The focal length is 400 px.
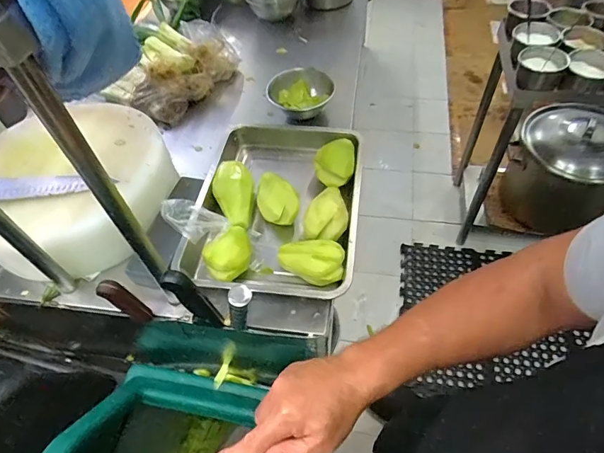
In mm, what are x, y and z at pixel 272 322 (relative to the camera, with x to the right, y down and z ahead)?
(-47, 152, 636)

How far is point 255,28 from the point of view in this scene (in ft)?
4.187

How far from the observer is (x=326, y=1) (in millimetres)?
1249

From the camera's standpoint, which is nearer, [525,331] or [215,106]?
[525,331]

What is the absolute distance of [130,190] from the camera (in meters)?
0.708

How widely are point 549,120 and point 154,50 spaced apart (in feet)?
4.382

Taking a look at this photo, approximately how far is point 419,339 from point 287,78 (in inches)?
28.44

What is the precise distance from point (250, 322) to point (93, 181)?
315 millimetres

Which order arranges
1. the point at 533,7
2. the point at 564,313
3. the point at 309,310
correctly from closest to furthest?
the point at 564,313 → the point at 309,310 → the point at 533,7

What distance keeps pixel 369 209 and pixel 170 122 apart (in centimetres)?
100.4

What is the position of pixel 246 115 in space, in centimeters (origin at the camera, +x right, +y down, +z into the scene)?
(-14.2, -28.4, 103.7)

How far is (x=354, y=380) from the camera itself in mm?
408

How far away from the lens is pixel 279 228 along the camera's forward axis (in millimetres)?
732

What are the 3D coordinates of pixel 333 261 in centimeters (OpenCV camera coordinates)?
(4.9, 5.4, 62.2)

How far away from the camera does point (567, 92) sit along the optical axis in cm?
110.3

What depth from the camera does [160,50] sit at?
1.005 metres

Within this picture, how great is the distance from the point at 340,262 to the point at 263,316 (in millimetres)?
153

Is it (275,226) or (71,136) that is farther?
(275,226)

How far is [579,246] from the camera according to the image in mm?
327

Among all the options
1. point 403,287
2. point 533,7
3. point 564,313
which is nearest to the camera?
point 564,313

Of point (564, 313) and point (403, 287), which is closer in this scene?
point (564, 313)

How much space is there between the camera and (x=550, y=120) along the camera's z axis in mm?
1449

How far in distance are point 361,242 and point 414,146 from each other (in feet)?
2.070
